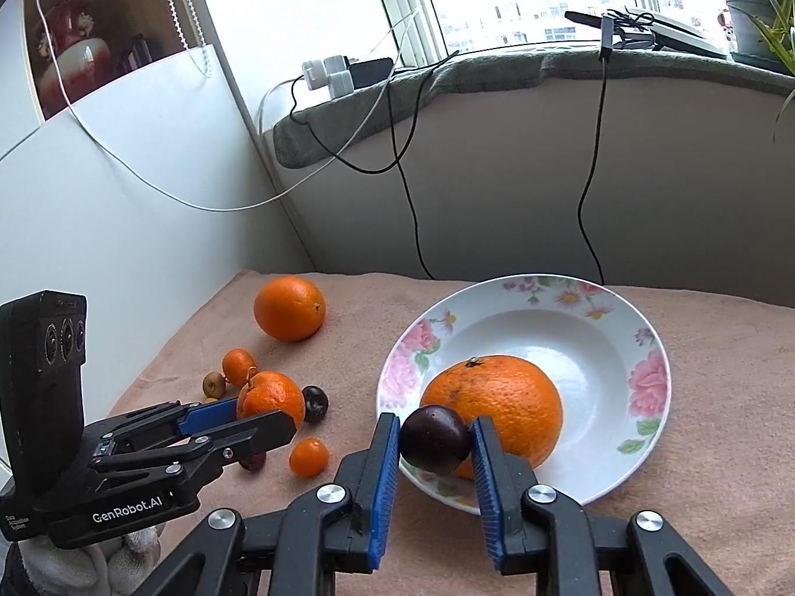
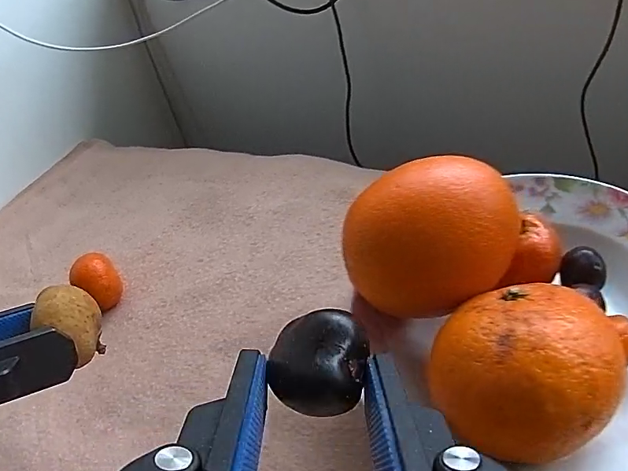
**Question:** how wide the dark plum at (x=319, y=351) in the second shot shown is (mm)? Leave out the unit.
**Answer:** 24

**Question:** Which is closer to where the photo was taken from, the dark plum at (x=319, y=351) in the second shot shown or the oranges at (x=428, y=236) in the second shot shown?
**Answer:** dark plum

